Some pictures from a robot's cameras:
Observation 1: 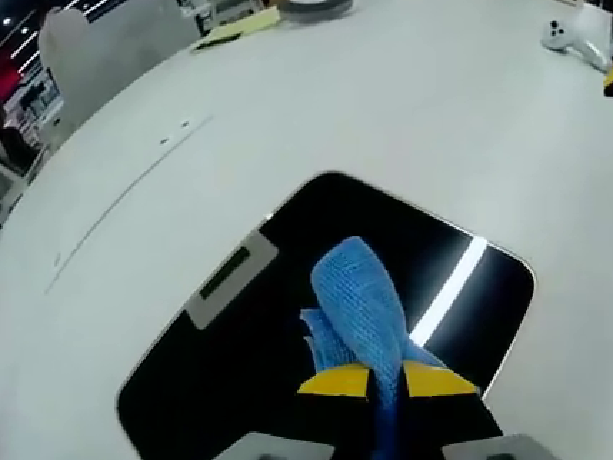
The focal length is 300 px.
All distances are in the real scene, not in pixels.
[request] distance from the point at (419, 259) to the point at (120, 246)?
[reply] 9.8 inches
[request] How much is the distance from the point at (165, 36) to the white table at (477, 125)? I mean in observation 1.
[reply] 105.3 inches
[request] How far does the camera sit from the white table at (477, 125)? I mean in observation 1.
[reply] 8.2 inches
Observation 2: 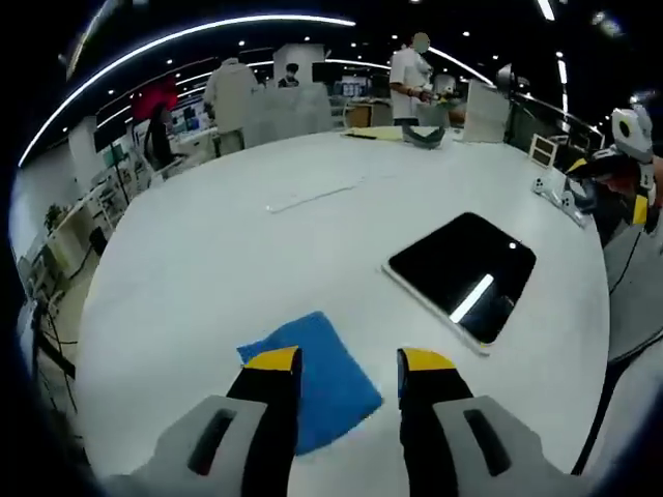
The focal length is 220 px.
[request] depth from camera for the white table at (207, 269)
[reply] 10.2 inches
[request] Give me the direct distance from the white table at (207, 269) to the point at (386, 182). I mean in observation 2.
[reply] 14.9 inches
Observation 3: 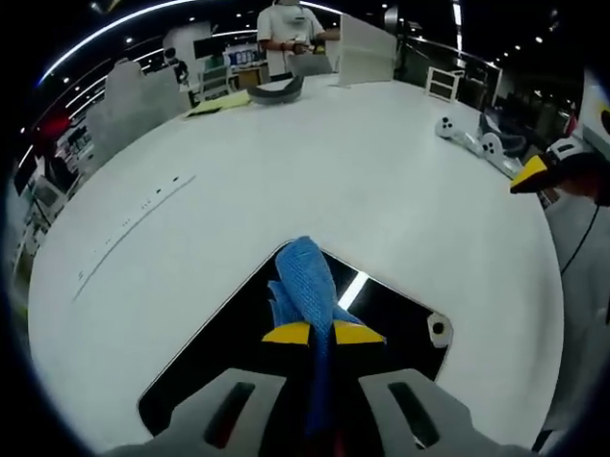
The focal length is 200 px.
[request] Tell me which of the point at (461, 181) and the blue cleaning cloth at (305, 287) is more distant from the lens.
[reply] the point at (461, 181)
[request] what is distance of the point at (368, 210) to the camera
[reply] 7.9 inches
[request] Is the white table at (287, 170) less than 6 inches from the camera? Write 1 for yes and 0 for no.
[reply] 0
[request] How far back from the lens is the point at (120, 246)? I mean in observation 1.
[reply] 9.5 inches
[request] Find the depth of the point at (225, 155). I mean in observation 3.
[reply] 11.8 inches
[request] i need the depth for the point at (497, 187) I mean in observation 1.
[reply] 6.5 inches
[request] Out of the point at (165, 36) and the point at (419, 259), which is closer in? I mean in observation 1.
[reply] the point at (419, 259)
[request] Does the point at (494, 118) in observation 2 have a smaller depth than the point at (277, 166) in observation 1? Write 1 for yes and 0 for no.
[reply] 0
